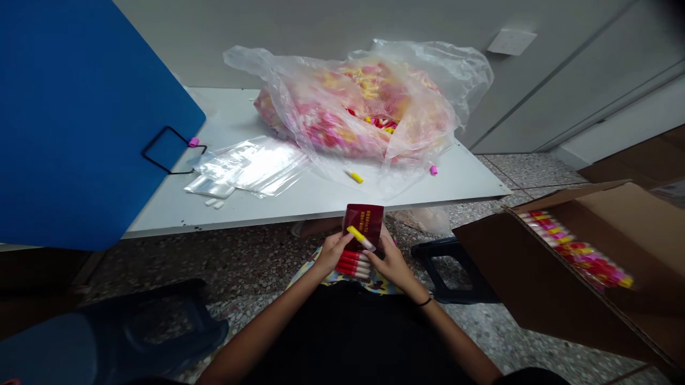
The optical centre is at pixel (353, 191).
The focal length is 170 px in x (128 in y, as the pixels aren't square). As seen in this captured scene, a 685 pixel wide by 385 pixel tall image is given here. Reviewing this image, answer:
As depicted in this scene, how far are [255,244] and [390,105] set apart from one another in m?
1.089

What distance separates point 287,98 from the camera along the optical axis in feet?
1.417

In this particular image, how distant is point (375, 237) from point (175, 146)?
2.035 feet

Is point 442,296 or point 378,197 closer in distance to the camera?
point 378,197

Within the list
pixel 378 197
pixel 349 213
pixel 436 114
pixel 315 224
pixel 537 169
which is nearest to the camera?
pixel 349 213

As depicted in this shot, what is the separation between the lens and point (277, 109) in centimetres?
45.5

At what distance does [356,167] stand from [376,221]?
0.821ft

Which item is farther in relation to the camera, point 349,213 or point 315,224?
point 315,224

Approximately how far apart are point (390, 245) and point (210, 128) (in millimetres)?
746

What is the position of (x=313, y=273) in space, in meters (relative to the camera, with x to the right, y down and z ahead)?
(-0.072, 0.197, 0.304)

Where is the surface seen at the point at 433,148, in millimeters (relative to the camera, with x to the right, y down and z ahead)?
(239, -170, 498)

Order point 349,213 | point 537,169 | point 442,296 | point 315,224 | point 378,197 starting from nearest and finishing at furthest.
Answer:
point 349,213
point 378,197
point 315,224
point 442,296
point 537,169

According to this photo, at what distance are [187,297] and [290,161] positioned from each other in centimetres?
92.6

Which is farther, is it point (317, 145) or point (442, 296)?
point (442, 296)

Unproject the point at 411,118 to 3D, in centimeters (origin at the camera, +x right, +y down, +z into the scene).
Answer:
(18.8, -31.0, 53.8)

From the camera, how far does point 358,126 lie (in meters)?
0.472

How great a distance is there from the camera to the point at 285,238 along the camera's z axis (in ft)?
3.203

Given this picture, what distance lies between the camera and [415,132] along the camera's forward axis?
511 millimetres

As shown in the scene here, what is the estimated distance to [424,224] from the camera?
108.5cm

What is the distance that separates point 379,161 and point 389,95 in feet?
1.020

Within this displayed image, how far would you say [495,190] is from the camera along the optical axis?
0.530 metres

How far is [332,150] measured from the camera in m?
0.507

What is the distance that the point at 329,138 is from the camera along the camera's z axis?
0.496m
